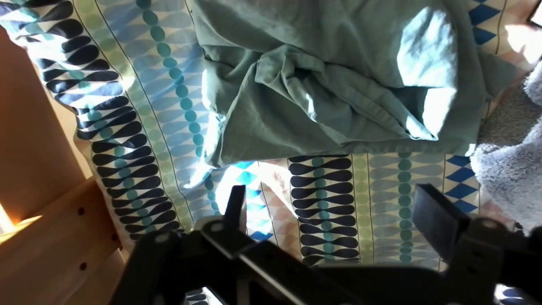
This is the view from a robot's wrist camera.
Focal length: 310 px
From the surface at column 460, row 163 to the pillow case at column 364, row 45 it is 21.7 centimetres.
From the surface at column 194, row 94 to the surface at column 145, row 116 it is 7.6 centimetres.
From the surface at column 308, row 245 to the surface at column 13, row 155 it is 45.4 centimetres.
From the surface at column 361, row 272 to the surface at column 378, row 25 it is 27.9 centimetres.
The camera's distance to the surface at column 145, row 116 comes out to 43.2 centimetres.
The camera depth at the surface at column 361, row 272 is 9.3 centimetres.
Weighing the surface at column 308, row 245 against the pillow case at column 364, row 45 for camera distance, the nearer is the pillow case at column 364, row 45.
